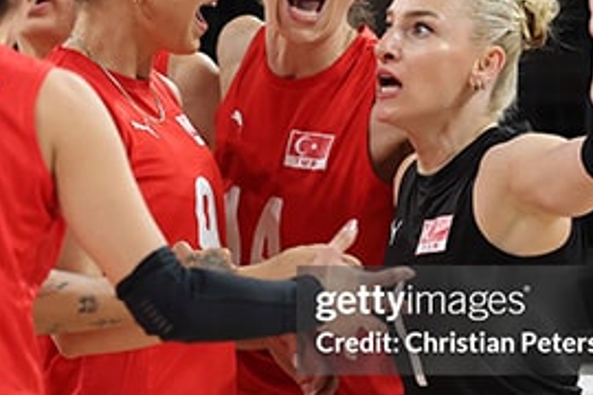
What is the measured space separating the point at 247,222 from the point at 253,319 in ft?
10.9

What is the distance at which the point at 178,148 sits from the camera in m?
10.3

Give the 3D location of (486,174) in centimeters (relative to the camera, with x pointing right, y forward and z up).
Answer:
(45, 959, 5)

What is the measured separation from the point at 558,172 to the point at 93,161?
173 centimetres

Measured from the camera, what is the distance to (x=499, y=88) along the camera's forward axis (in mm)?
10506

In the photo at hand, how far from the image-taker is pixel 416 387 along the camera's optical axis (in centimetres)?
974

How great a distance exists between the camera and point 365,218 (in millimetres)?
11195

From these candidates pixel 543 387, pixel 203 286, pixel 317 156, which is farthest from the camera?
pixel 317 156

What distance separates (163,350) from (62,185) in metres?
2.41

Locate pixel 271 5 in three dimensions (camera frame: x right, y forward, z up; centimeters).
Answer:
(-7, 1156, 54)

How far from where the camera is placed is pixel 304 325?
8.38m

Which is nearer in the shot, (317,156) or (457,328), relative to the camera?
(457,328)

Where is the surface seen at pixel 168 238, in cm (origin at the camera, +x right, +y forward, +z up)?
(-32, 1006, -10)

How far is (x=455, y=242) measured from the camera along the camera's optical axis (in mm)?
9636

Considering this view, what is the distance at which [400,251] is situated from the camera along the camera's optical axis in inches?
396

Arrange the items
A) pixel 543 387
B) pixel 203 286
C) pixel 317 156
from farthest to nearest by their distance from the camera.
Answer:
1. pixel 317 156
2. pixel 543 387
3. pixel 203 286

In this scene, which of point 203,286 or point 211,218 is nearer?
point 203,286

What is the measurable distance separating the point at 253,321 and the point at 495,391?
156 centimetres

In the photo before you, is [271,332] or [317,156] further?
[317,156]

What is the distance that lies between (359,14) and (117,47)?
201 cm

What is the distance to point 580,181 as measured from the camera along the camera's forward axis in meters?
9.11

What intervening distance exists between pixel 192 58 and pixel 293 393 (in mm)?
1564

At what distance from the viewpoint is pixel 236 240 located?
37.3 feet
